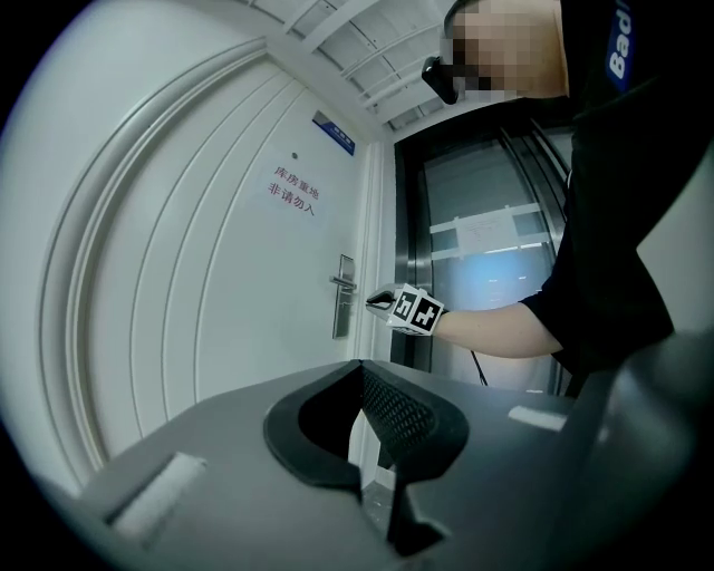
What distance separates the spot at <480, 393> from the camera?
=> 6.0 centimetres.
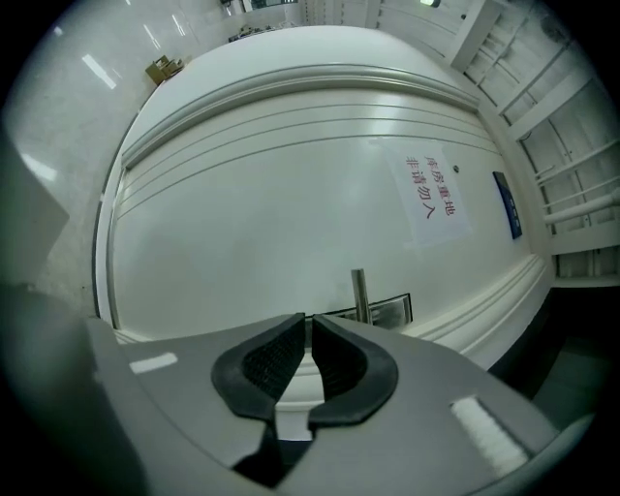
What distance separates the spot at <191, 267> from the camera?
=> 32.1 centimetres.
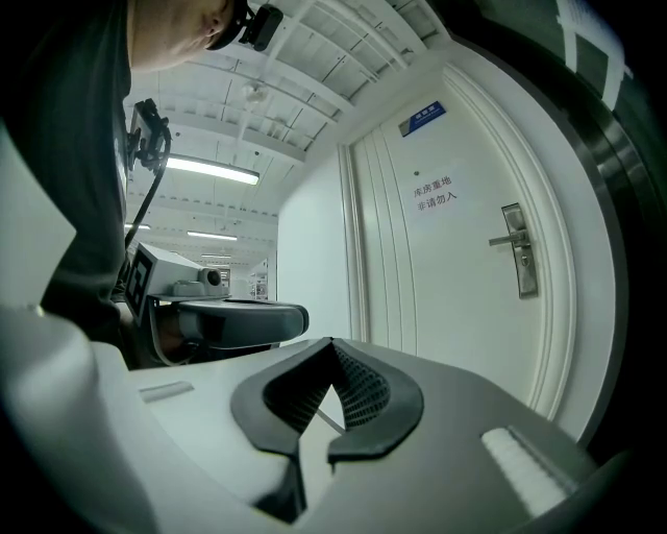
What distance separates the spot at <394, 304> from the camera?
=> 80.5 centimetres.
